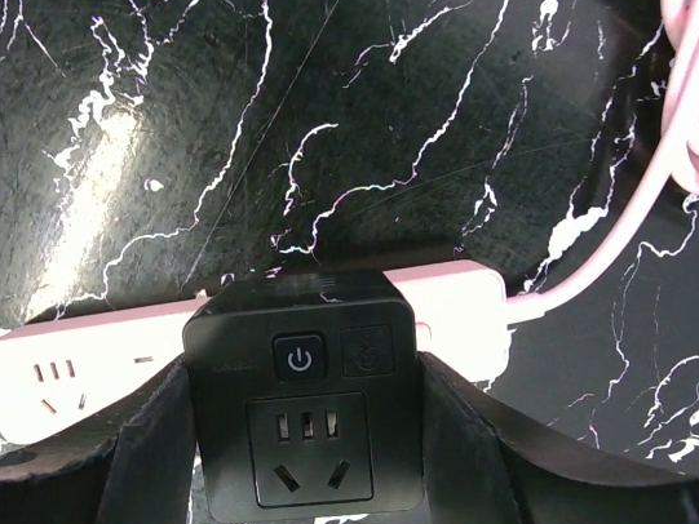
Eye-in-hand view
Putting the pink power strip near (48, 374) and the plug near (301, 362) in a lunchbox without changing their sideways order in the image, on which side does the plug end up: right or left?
right
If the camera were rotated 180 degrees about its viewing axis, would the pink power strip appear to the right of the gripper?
yes
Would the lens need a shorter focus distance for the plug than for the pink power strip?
yes
